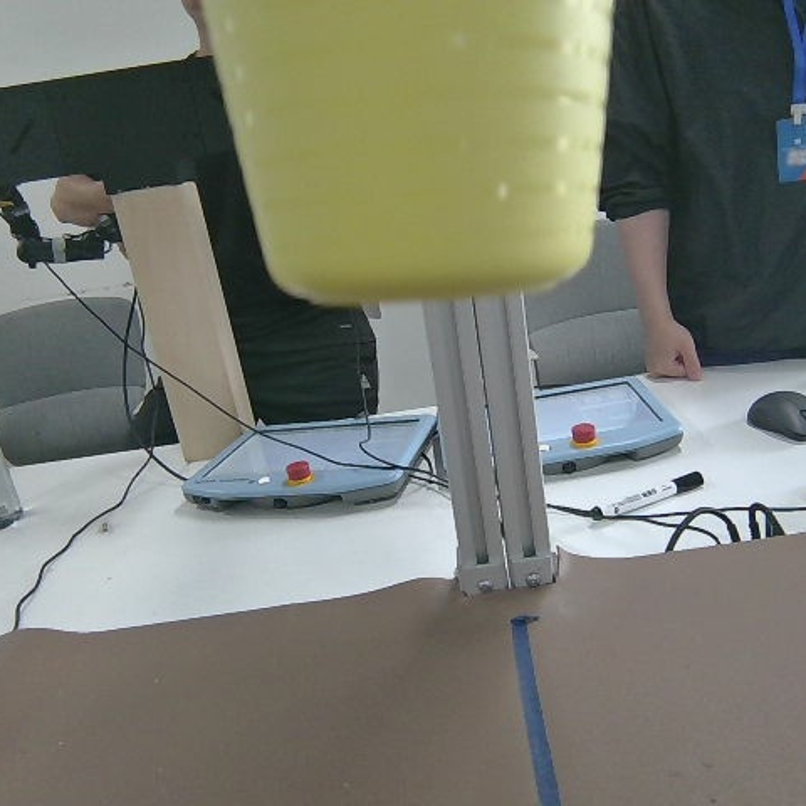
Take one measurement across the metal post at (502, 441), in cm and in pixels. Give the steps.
Actual size ≈ 6.1 cm
Edges: (444, 449), (537, 437)
Size in the image = √((537 − 444)² + (449 − 437)²) = 94 px
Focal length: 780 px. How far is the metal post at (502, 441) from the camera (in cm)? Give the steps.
Depth = focal length × actual size ÷ size in the image = 780 × 6.1 ÷ 94 = 50.6 cm
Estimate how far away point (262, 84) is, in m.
0.246
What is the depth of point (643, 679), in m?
0.442
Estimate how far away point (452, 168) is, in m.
0.246
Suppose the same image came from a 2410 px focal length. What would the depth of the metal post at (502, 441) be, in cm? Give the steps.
Depth = focal length × actual size ÷ size in the image = 2410 × 6.1 ÷ 94 = 156.4 cm
